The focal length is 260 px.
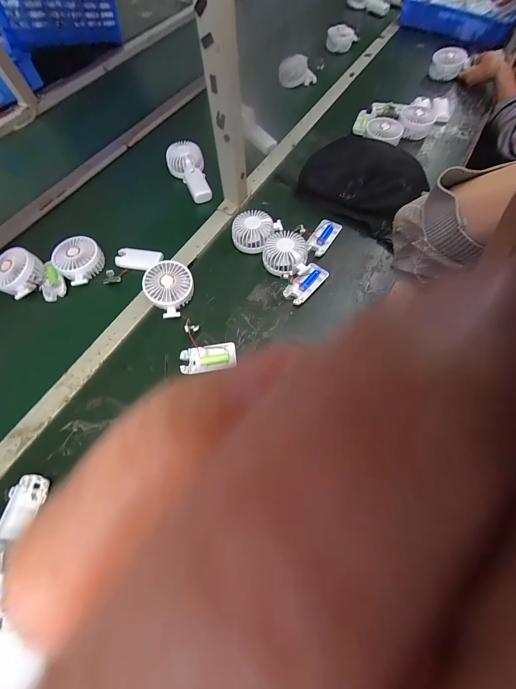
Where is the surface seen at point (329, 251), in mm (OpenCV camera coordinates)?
(147, -190, 537)

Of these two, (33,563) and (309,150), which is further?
(309,150)

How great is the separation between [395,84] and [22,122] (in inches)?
46.84

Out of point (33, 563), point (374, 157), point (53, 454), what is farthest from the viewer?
point (374, 157)

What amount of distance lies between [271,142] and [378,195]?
0.317m

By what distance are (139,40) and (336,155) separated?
40.19 inches

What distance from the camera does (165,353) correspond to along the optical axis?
468mm

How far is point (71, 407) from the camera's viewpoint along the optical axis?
432mm

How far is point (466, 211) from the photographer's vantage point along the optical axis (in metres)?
0.200

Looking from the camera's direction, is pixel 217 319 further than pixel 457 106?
No

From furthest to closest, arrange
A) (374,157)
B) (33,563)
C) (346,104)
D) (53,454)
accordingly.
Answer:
(346,104) → (374,157) → (53,454) → (33,563)

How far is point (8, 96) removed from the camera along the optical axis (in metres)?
0.763

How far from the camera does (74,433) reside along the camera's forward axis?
416 millimetres

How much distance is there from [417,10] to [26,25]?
1.194 metres

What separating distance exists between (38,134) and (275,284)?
36.41 inches

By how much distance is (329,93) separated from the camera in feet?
2.440

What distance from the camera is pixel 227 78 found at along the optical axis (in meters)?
0.412

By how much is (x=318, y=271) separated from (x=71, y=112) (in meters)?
0.969

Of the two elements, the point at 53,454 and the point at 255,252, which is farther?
the point at 255,252

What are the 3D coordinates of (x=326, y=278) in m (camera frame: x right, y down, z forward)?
(0.133, -0.128, 0.509)

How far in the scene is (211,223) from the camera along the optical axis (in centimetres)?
57.0

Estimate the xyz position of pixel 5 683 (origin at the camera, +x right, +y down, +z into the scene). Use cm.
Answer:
(-25.5, 34.2, 26.6)

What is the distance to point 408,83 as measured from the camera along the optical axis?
2.985 feet
